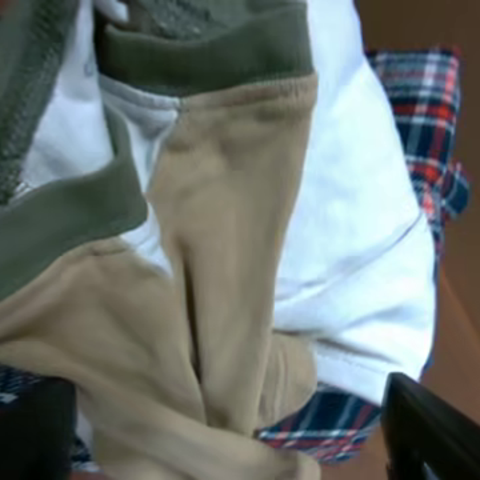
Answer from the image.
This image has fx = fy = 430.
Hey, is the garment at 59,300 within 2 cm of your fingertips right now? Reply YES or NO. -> NO
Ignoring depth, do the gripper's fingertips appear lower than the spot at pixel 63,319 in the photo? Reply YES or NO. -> YES
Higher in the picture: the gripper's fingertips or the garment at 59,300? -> the garment at 59,300
